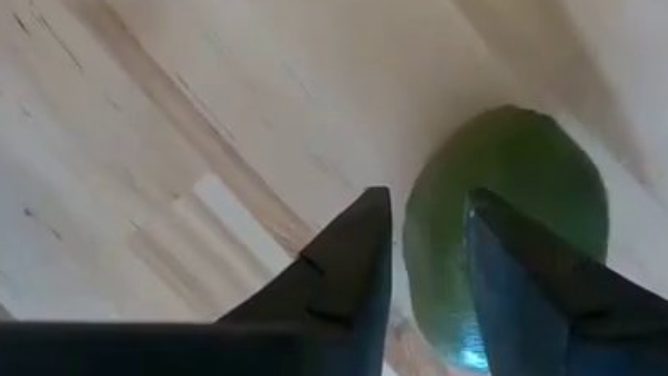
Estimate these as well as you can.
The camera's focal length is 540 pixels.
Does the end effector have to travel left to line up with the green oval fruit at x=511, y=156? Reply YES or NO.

NO.

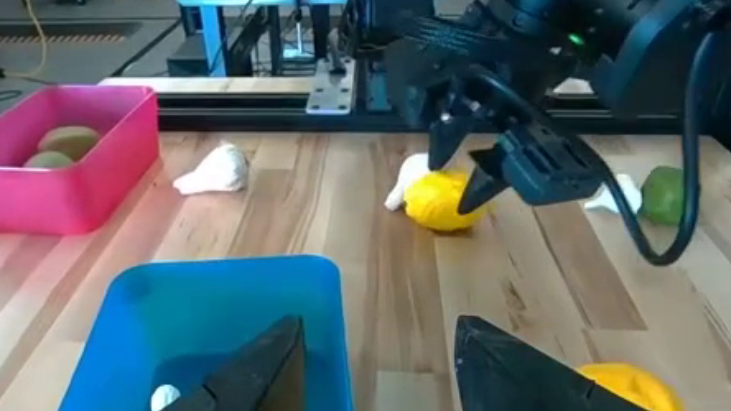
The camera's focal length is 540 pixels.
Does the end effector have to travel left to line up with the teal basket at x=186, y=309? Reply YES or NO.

YES.

